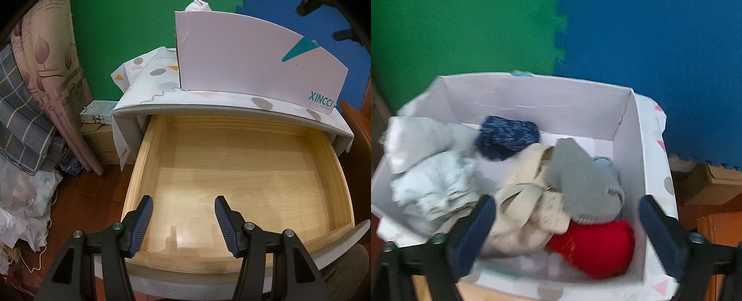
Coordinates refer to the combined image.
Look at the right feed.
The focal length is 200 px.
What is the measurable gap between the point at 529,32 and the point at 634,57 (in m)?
0.215

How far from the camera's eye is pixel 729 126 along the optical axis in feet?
1.308

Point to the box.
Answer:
(645, 181)

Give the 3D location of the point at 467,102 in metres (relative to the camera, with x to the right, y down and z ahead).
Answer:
(-0.147, -0.078, 0.295)

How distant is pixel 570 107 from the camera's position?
0.275 m

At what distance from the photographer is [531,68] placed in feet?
1.343

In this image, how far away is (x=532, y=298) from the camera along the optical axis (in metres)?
0.184

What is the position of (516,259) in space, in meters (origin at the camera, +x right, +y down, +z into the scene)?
(-0.050, 0.134, 0.213)

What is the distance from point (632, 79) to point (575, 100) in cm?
20.0

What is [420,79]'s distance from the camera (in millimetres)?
453

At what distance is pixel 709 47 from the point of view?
0.880ft

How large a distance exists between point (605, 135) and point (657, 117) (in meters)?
0.168

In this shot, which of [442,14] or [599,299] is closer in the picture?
[599,299]

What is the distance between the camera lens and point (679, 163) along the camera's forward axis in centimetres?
62.6

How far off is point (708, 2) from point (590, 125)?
1.086 feet

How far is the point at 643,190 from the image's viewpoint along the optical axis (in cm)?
16.3

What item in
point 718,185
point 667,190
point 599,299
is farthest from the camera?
point 718,185
